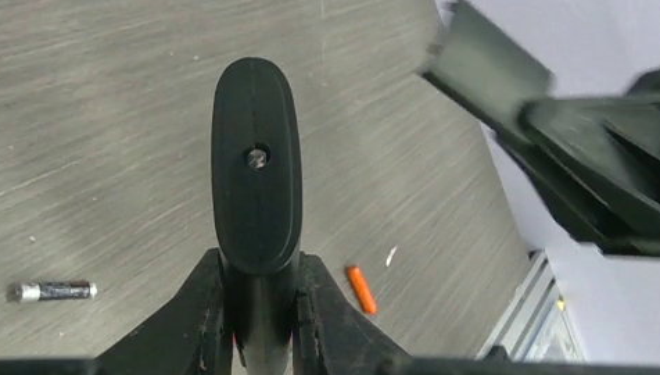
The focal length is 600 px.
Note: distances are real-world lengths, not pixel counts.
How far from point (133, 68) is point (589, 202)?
0.275m

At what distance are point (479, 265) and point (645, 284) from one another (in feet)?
0.793

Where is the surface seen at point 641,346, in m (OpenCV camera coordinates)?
(0.398, 0.204, 0.807)

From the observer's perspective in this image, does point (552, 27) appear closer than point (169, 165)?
No

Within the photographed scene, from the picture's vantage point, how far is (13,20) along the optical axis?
320 mm

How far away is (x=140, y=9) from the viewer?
392 mm

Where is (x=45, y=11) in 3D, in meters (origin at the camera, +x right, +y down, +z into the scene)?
(-0.168, -0.103, 0.337)

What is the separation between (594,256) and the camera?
2.624ft

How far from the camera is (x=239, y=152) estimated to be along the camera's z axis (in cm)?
9.4

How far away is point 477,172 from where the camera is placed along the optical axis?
0.736 metres

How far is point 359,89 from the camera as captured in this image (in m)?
0.578

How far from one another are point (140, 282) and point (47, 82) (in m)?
0.128

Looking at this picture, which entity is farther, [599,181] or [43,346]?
[43,346]

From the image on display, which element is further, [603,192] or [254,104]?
[603,192]

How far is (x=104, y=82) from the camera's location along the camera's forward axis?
358 millimetres

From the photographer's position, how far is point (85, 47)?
1.158ft

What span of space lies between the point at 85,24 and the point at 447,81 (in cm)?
23.7

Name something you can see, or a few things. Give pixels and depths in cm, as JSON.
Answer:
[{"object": "flat black strip", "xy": [254, 153], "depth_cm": 9.5}]
